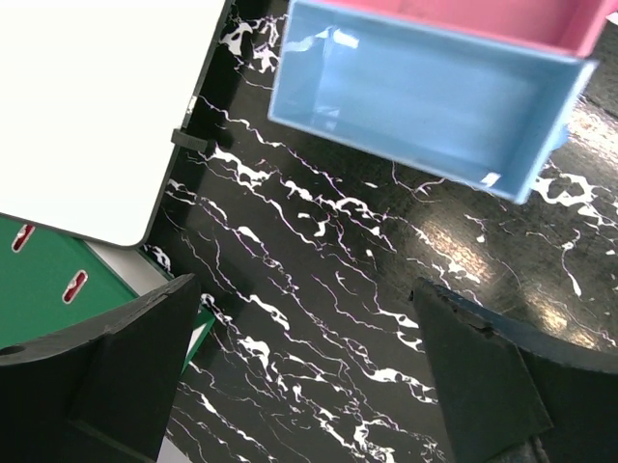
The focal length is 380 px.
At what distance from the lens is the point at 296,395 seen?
406 millimetres

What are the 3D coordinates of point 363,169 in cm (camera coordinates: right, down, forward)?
(4.4, -5.4, 31.2)

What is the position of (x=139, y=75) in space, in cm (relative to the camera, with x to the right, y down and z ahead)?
(-14.2, -13.2, 30.9)

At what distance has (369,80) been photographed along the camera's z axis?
28.6 cm

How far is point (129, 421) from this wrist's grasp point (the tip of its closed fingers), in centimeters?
7.6

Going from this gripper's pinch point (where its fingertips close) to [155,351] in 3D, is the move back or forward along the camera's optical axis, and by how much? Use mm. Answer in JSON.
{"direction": "back", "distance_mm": 41}

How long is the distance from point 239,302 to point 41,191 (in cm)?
21.6

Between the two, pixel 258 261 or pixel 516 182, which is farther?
pixel 258 261

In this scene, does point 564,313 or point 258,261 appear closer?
point 564,313

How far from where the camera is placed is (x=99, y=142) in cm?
33.3

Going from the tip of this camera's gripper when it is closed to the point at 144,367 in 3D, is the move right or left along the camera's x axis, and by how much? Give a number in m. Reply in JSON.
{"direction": "left", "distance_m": 0.043}

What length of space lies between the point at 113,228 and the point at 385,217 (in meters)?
0.271

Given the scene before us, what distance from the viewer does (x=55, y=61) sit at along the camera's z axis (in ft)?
0.962

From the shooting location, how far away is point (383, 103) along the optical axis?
28.7 cm

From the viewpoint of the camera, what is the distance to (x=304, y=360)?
0.389 meters

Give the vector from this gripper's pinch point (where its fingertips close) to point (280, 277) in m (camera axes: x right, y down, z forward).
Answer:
(-0.028, 0.023, 0.224)

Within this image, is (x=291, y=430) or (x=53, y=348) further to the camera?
(x=291, y=430)

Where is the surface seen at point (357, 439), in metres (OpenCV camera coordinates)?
(0.049, 0.213, 0.389)

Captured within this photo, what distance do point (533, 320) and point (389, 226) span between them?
13.3 cm

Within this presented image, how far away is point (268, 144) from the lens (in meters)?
0.340

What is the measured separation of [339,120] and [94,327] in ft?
0.827

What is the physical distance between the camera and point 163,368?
0.115 metres

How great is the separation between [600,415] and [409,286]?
27.1 cm

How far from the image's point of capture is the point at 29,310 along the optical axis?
385 mm

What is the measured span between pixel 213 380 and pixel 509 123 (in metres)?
0.406

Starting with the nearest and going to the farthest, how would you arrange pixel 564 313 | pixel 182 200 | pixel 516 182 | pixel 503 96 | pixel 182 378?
pixel 516 182 < pixel 503 96 < pixel 564 313 < pixel 182 200 < pixel 182 378

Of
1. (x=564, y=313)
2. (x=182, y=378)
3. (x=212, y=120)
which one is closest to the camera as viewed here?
(x=564, y=313)
